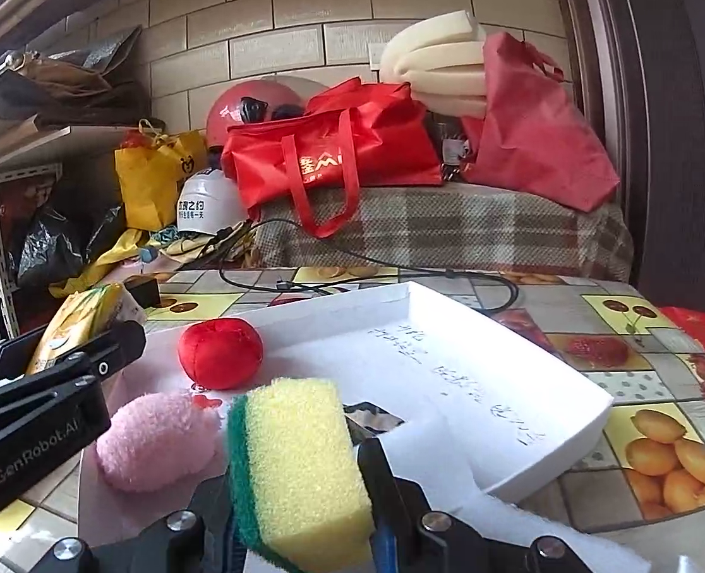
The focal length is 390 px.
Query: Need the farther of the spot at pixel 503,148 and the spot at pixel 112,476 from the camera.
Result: the spot at pixel 503,148
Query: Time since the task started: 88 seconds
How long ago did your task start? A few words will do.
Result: 88 seconds ago
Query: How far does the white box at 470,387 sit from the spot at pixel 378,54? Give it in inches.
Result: approximately 36.4 inches
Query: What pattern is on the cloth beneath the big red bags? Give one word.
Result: Plaid
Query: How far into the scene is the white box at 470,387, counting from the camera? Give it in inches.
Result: approximately 11.2 inches
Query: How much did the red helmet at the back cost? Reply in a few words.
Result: Can't tell from the photo
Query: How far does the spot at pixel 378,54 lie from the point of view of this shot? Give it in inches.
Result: approximately 35.4 inches
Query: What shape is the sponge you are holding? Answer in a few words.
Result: A rectangular block
